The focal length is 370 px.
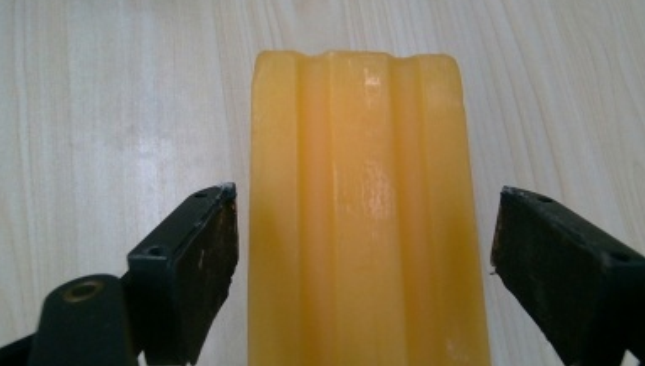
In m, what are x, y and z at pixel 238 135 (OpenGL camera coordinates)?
(-0.047, 0.026, -0.204)

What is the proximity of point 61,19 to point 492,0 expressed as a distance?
0.858 feet

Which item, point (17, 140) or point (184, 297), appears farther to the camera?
point (17, 140)

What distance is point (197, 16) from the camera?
0.217m

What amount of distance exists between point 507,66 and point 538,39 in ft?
0.097

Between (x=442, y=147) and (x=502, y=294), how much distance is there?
0.400 ft

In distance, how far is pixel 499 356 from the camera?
191mm

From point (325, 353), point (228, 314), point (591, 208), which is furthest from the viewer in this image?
point (591, 208)

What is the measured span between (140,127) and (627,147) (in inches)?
11.19

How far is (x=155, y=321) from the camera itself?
67 mm

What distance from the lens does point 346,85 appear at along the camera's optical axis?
0.389ft

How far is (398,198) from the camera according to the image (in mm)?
114

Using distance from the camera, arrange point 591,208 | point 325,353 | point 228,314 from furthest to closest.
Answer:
point 591,208 → point 228,314 → point 325,353

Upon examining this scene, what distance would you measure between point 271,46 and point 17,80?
14.2 centimetres

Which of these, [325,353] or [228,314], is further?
[228,314]

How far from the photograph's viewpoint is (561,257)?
7.2 centimetres

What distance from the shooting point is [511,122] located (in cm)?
21.4

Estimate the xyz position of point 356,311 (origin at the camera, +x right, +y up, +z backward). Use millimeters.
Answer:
(10, -37, -106)

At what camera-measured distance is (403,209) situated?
114 millimetres

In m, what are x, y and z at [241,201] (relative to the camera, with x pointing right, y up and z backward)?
(-0.043, -0.010, -0.198)

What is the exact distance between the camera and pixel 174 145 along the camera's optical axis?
7.93 inches

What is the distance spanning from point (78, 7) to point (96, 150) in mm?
89
